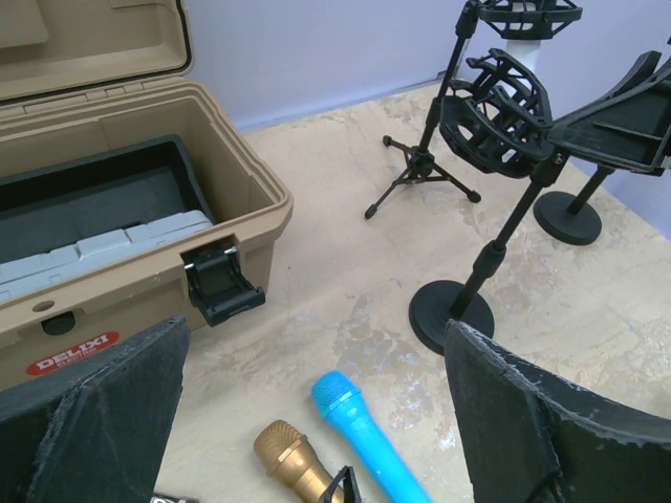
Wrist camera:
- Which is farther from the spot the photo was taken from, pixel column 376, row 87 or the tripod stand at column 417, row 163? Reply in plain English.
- That would be pixel column 376, row 87.
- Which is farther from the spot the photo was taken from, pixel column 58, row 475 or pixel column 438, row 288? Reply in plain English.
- That would be pixel column 438, row 288.
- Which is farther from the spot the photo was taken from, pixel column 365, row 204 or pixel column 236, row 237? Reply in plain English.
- That would be pixel column 365, row 204.
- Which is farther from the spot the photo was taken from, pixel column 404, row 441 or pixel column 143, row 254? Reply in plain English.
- That would be pixel column 404, row 441.
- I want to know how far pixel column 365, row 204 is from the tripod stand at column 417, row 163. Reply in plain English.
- Straight line: 9.9 centimeters.
